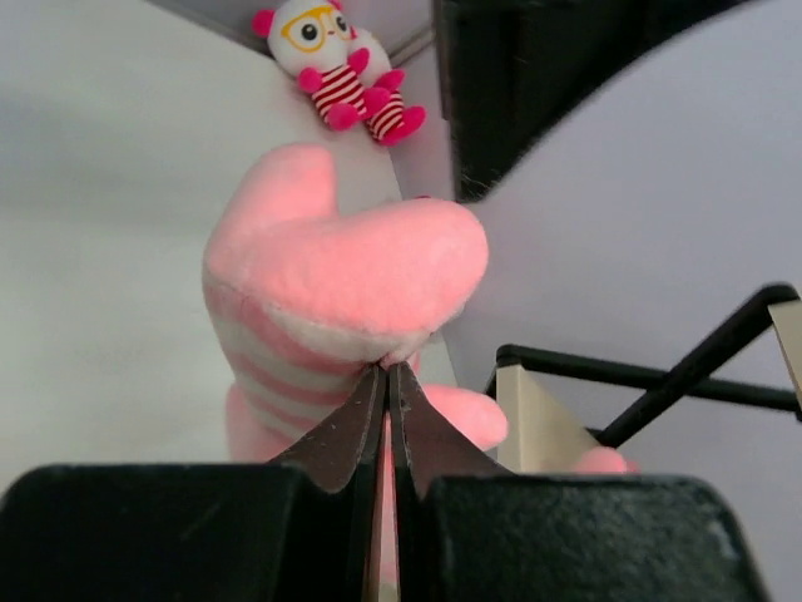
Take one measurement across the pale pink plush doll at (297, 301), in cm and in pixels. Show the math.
Real span ≈ 6.7 cm
Opposite edges: (207, 246), (395, 362)
Apparent span = √((395 - 207)² + (362 - 246)²) = 221 px
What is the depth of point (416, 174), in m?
0.843
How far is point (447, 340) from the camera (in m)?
0.820
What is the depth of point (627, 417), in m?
0.496
